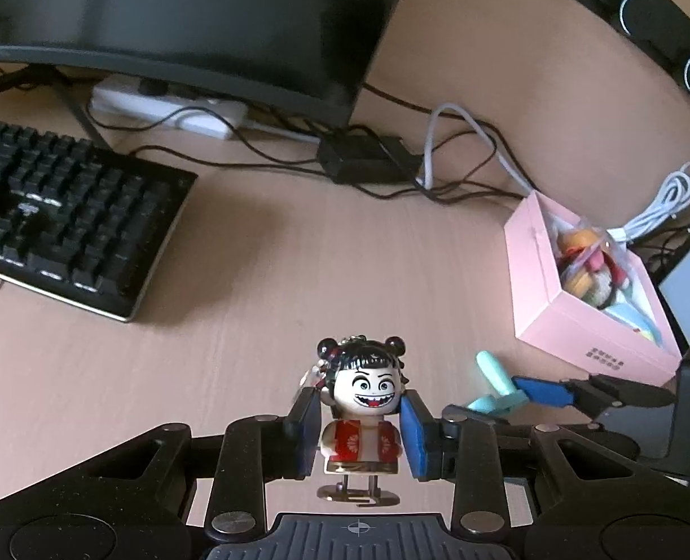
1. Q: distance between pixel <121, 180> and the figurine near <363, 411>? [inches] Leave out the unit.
9.7
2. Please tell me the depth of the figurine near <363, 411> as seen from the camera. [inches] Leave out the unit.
4.9
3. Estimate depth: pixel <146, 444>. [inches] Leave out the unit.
3.2
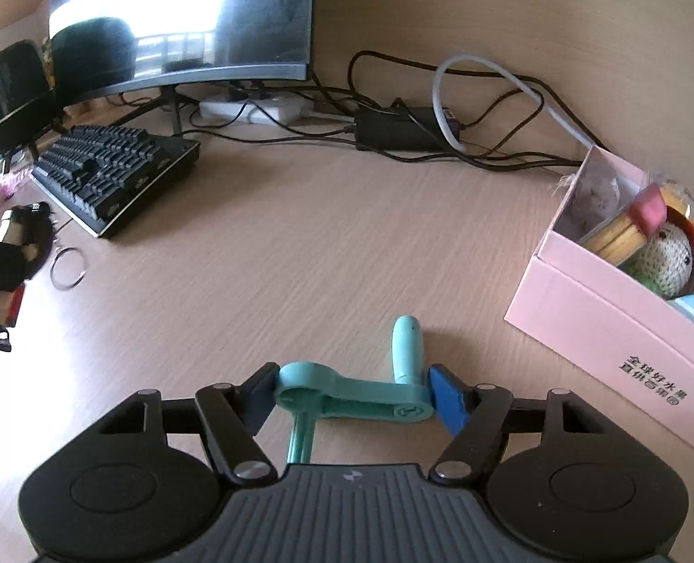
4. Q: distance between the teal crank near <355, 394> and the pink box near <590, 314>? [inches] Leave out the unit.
4.7
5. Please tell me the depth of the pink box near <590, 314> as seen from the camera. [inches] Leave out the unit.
5.3
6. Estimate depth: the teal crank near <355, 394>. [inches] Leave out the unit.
4.6
